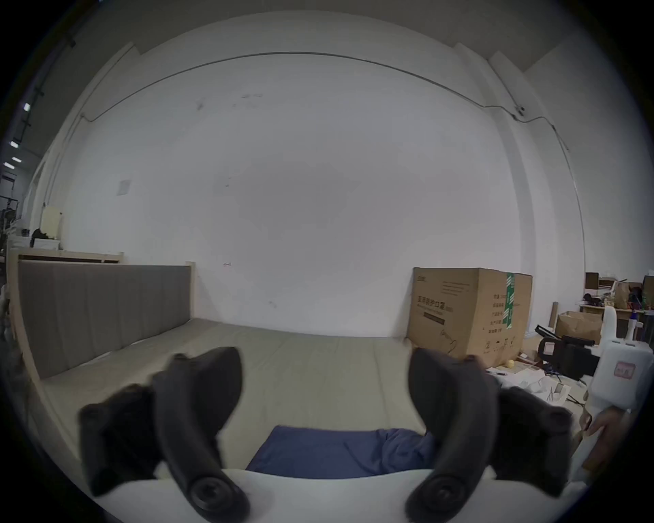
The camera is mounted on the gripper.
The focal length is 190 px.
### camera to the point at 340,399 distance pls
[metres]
Close to 0.527 m.

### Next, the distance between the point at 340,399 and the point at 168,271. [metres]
It's about 1.059 m.

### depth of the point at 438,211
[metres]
1.280 m.

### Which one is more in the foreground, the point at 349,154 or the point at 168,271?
The point at 168,271.

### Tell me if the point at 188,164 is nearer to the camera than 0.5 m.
No.

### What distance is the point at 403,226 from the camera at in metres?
1.258 m, roughly.

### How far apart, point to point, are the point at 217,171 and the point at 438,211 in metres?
Close to 1.670 m.

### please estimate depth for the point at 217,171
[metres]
1.169 m from the camera.

